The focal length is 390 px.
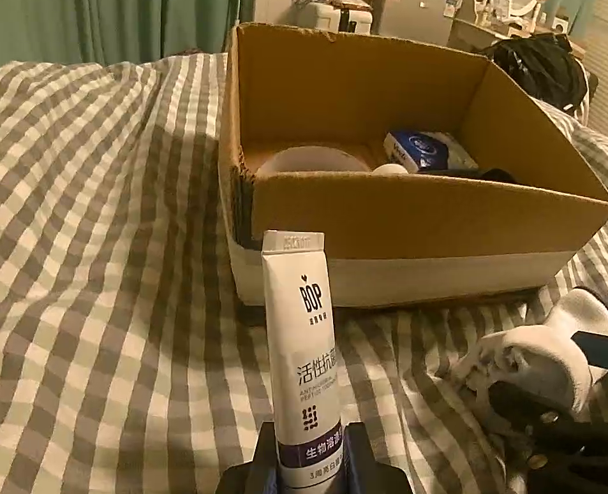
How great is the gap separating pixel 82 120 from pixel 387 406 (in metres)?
0.28

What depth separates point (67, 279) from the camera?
0.17 meters

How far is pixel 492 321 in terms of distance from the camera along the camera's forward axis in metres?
0.24

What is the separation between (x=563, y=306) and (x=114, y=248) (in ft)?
0.85

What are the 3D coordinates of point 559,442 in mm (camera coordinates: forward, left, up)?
(111, -98, -68)

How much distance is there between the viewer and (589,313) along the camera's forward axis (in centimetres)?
19.3

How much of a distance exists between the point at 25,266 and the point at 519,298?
0.31 metres

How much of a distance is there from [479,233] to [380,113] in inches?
7.59

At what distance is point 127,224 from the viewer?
0.20 m

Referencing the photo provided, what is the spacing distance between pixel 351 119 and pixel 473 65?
0.12 meters

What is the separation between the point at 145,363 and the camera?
150 millimetres

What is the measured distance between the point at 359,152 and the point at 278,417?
0.29m

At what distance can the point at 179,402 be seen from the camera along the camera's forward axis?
15.4cm

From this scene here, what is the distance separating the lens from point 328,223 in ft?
0.52

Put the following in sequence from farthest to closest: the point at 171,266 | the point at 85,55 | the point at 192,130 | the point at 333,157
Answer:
the point at 85,55 → the point at 192,130 → the point at 333,157 → the point at 171,266

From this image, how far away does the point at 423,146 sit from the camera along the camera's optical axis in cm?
31.9

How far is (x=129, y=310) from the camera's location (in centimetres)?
16.0

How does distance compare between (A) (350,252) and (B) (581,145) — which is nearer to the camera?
(A) (350,252)

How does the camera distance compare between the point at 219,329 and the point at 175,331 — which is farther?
the point at 219,329

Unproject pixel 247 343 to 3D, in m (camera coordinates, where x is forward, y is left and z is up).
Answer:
(0.201, 0.030, -0.050)

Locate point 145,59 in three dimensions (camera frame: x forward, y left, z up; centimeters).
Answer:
(194.0, 87.7, 111.8)

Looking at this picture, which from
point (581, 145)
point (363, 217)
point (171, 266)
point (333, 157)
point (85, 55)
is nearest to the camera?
point (363, 217)

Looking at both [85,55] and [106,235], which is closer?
[106,235]
